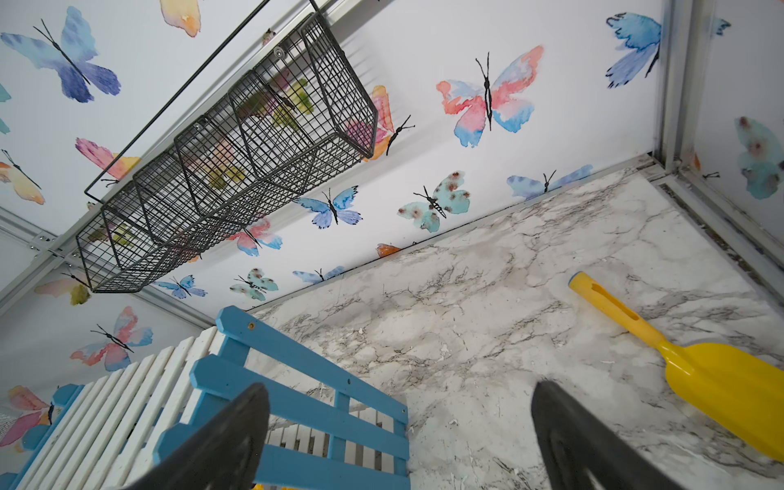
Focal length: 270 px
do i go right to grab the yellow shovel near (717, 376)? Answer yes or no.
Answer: Yes
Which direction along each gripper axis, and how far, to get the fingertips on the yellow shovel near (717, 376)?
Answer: Right: 302 mm, down: 132 mm, forward: 118 mm
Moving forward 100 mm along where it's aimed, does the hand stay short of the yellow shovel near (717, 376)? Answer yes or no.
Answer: Yes
